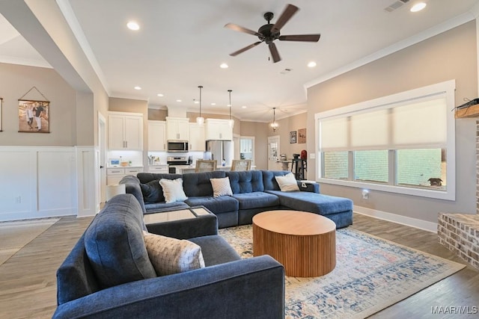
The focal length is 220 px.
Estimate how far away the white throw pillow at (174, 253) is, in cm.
106.1
